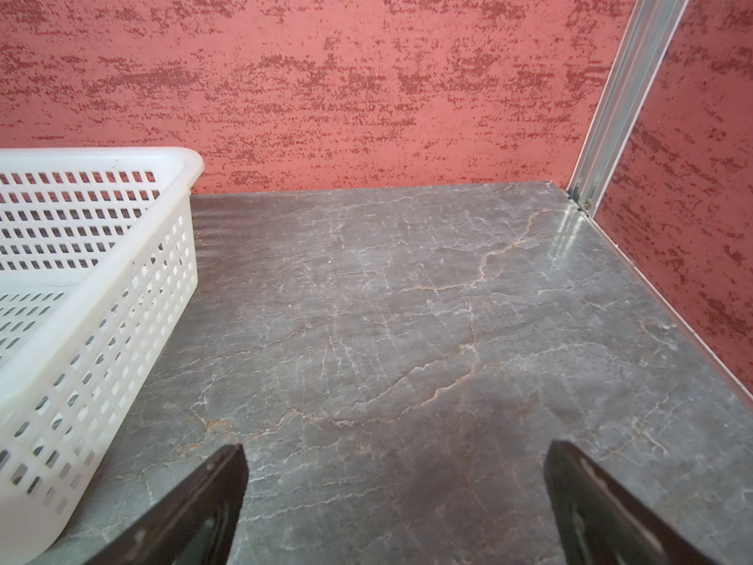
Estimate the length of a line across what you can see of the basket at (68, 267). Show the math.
Actual size: about 24.5 cm
Opposite edges: (71, 148), (71, 513)
Apparent size = 513 - 148 = 365 px
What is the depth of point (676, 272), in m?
0.339
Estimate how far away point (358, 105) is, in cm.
38.9
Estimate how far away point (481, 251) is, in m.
0.336
